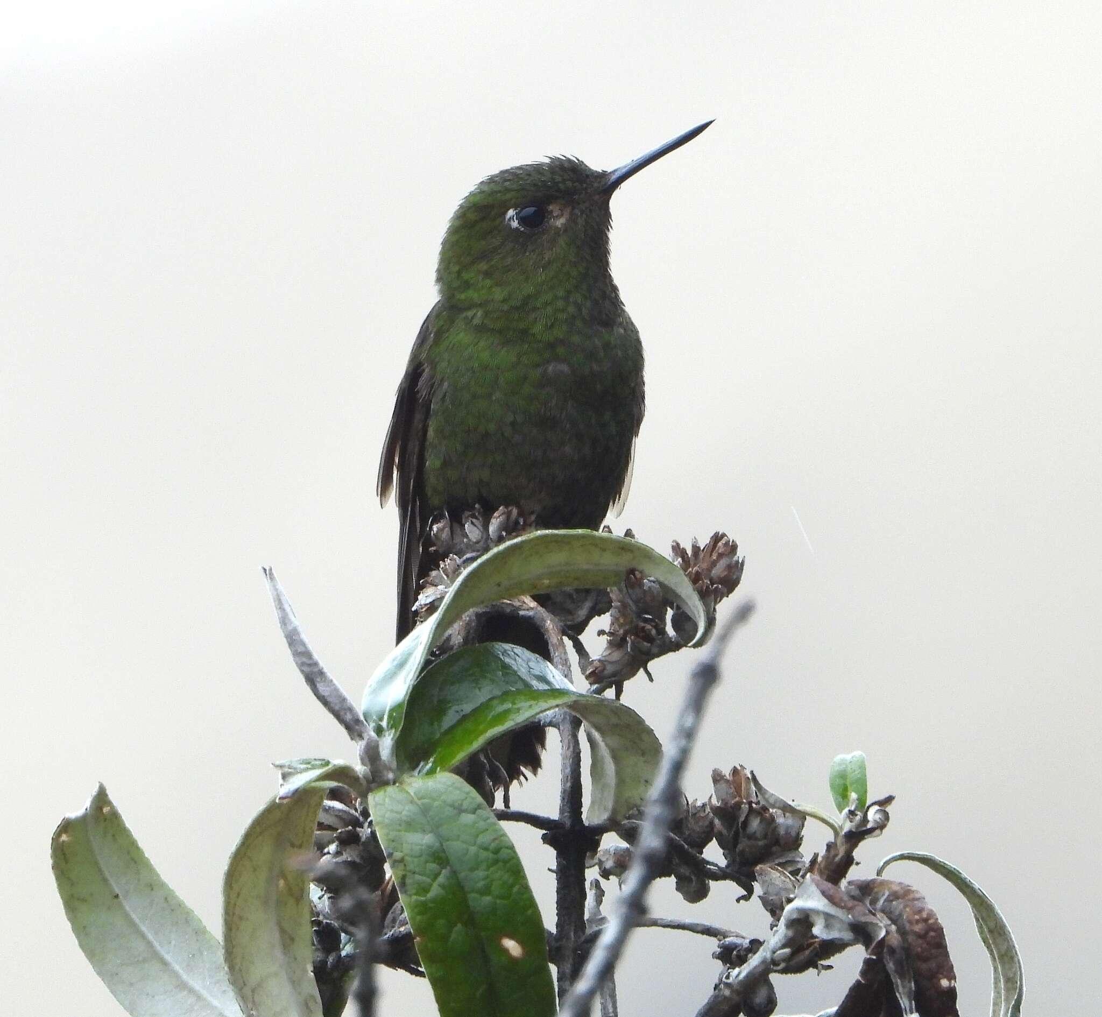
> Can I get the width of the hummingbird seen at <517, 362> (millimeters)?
I'd put it at 28 millimeters.
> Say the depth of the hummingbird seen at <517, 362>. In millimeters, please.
It's about 248 millimeters away.
